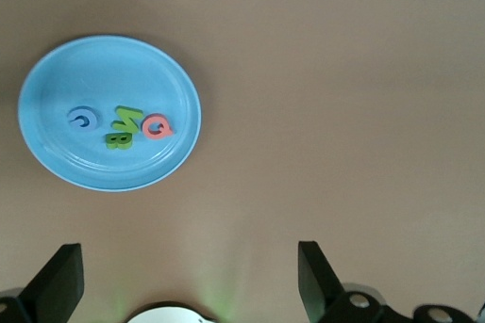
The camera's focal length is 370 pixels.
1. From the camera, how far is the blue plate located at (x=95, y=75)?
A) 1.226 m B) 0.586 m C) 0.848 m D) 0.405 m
D)
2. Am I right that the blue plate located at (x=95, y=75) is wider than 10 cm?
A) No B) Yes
B)
